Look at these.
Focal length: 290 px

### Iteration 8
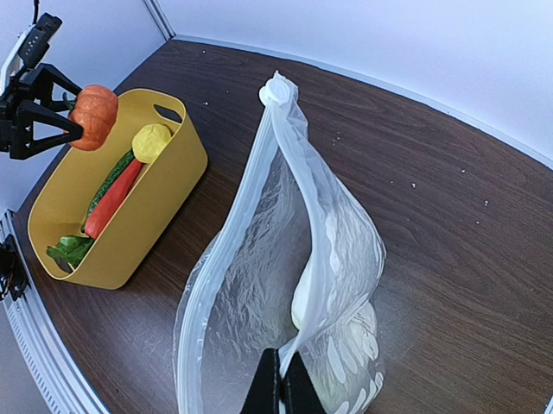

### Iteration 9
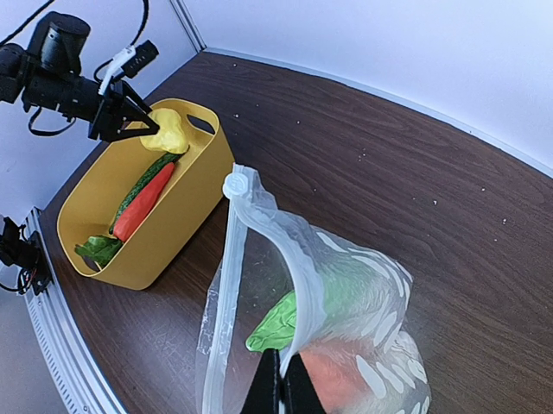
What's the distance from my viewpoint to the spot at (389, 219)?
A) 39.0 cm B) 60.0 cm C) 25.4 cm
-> A
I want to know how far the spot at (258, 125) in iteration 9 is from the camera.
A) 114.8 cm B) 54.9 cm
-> B
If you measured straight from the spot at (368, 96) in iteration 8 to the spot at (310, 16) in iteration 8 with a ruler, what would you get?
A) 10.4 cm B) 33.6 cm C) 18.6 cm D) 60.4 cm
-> C
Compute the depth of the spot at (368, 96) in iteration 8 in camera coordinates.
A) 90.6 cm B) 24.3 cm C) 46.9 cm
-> C
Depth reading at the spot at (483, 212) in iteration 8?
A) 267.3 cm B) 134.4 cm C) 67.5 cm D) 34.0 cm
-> D
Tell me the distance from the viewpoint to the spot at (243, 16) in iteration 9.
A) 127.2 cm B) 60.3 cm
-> B
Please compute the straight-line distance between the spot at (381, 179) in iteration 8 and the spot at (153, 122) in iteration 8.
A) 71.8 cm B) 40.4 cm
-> B
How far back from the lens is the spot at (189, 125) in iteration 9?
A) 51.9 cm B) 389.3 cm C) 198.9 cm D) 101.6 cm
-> A
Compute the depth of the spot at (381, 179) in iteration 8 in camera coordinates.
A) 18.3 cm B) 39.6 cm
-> B
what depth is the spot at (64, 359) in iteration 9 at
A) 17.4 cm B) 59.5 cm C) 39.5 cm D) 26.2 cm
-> C
